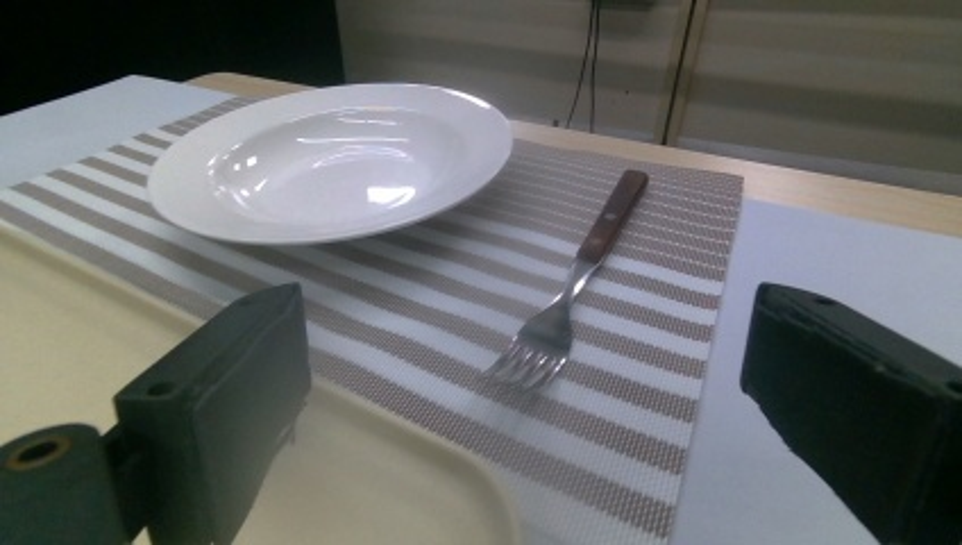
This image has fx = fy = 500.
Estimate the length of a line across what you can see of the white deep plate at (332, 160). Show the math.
Physical span: about 20.0 cm
Opposite edges: (148, 187), (510, 141)
Apparent span = sqrt((510 - 148)^2 + (187 - 141)^2) = 365 px
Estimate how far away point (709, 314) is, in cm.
22.4
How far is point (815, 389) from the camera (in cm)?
7.6
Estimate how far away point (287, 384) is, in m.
0.080
